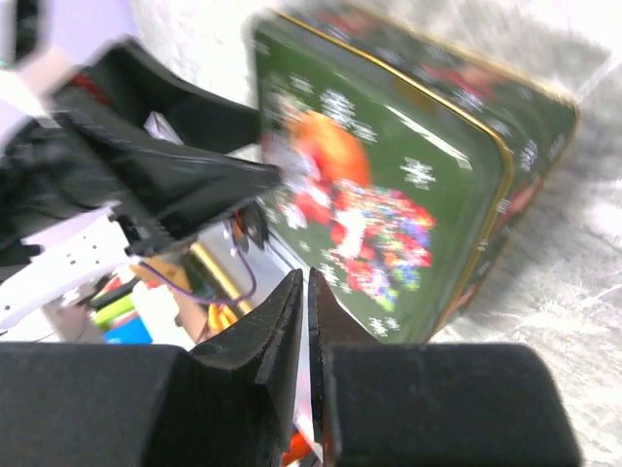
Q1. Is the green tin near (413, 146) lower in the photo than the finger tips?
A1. No.

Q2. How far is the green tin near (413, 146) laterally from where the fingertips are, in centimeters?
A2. 4.3cm right.

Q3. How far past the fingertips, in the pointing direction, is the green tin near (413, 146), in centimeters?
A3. 4.1cm.

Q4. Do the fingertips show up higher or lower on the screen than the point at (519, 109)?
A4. Lower.

